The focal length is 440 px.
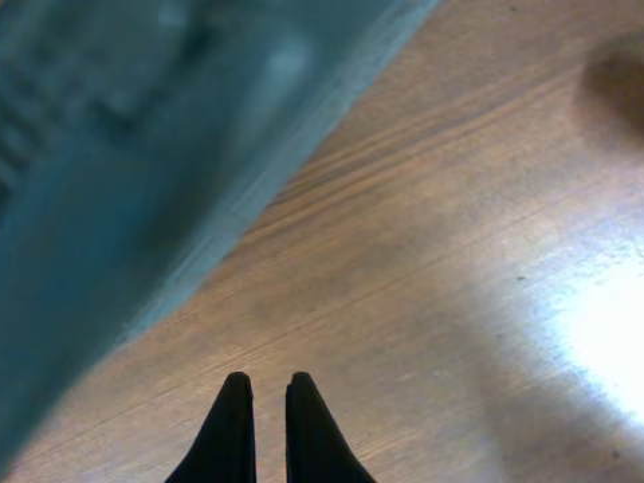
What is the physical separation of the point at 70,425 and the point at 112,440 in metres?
0.034

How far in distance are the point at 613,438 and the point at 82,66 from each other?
0.454m

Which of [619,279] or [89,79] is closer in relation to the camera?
[89,79]

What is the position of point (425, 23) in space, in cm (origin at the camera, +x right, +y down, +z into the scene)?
(7.7, -16.3, 33.2)

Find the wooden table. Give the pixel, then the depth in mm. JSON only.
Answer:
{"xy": [643, 337], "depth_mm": 319}

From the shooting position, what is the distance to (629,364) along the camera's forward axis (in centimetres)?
31.8

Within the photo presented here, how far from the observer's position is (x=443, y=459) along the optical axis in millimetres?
313

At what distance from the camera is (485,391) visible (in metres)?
0.316

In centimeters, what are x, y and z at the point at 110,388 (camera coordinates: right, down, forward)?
(-15.8, 11.0, 31.3)

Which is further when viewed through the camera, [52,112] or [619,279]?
[619,279]

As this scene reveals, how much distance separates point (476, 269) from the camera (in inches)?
12.62

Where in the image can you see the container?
[114,228]

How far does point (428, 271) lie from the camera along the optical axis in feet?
1.050

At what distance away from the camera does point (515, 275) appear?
32.1 centimetres

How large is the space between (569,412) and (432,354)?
0.101m

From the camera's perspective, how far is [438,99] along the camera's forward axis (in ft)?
1.076

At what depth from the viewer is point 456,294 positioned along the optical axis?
31.9 centimetres

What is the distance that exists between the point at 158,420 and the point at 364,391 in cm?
15.2
